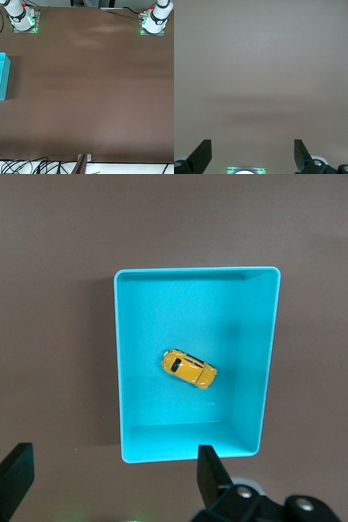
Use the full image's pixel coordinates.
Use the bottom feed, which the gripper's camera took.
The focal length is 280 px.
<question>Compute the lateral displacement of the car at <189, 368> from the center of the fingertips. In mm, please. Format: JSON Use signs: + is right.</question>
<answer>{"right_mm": 111}</answer>
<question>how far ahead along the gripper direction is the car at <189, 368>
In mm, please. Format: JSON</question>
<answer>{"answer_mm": 348}</answer>
